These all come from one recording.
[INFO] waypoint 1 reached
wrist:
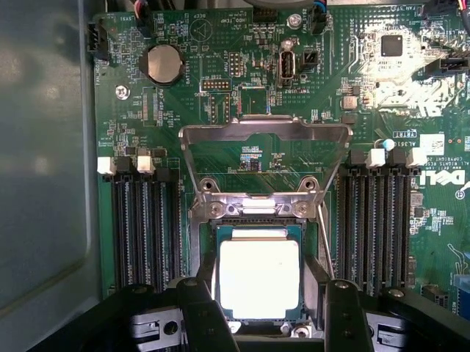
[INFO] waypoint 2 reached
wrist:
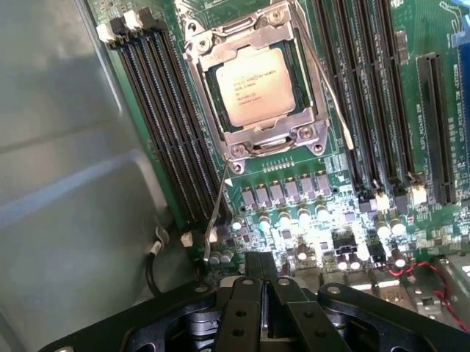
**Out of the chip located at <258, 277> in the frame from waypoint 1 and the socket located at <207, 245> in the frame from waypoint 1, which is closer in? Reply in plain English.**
Weighing the chip located at <258, 277> in the frame from waypoint 1 against the socket located at <207, 245> in the frame from waypoint 1 for camera distance, the nearer is the chip.

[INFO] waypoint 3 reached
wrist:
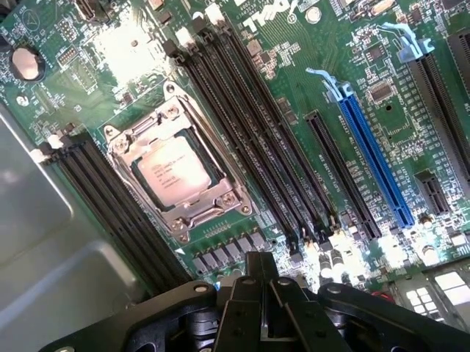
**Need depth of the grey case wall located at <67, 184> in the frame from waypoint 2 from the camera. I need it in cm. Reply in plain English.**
The depth of the grey case wall located at <67, 184> in the frame from waypoint 2 is 14.6 centimetres.

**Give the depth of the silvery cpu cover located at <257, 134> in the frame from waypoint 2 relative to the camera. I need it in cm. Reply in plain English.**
From where the picture was taken, the silvery cpu cover located at <257, 134> in the frame from waypoint 2 is about 18.5 centimetres away.

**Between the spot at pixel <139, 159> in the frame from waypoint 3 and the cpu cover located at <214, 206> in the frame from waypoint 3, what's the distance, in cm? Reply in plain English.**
Going straight from the spot at pixel <139, 159> in the frame from waypoint 3 to the cpu cover located at <214, 206> in the frame from waypoint 3 covers 6.1 centimetres.

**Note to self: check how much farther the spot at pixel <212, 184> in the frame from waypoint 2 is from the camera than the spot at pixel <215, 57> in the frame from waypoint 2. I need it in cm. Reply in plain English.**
Seen from the camera, the spot at pixel <212, 184> in the frame from waypoint 2 lies further off than the spot at pixel <215, 57> in the frame from waypoint 2 by about 3.5 centimetres.

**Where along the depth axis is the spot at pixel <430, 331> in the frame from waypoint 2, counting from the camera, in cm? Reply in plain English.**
The distance between the lens and the spot at pixel <430, 331> in the frame from waypoint 2 is 7.7 centimetres.

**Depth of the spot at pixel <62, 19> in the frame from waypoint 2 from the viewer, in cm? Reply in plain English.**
From where the picture was taken, the spot at pixel <62, 19> in the frame from waypoint 2 is about 16.5 centimetres away.

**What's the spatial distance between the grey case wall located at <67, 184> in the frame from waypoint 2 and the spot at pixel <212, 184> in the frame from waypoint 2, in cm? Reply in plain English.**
The straight-line distance between the grey case wall located at <67, 184> in the frame from waypoint 2 and the spot at pixel <212, 184> in the frame from waypoint 2 is 9.4 centimetres.

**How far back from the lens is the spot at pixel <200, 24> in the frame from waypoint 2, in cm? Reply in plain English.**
The picture puts the spot at pixel <200, 24> in the frame from waypoint 2 at a depth of 17.6 centimetres.

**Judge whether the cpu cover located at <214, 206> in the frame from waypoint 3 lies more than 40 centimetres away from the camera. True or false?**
false

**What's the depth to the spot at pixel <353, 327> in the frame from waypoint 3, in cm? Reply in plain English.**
Looking through the camera, the spot at pixel <353, 327> in the frame from waypoint 3 is about 9.3 centimetres away.

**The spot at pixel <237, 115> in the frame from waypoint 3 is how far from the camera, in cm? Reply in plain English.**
The camera sees the spot at pixel <237, 115> in the frame from waypoint 3 at a depth of 17.7 centimetres.

